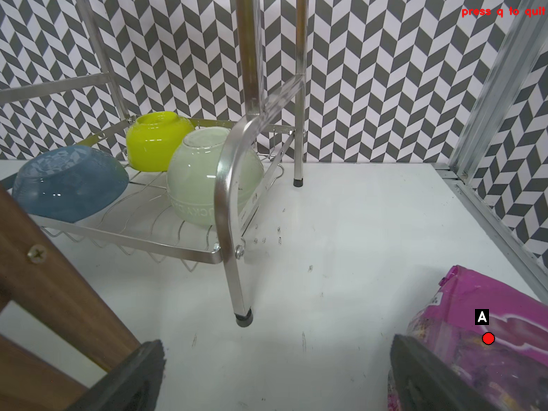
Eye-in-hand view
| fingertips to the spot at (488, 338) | 158 mm |
